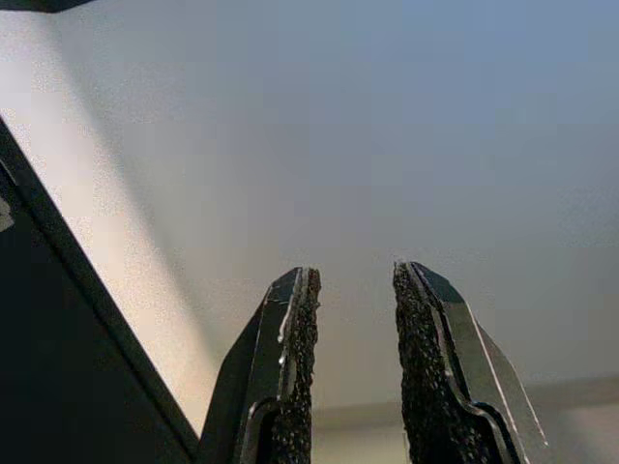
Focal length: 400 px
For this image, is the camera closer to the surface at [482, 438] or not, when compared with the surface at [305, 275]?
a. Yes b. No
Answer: a. Yes
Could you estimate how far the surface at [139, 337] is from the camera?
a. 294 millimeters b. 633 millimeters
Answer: b. 633 millimeters
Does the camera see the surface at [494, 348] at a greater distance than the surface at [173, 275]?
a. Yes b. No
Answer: b. No
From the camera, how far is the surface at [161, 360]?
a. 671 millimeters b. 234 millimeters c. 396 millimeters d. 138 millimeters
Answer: a. 671 millimeters
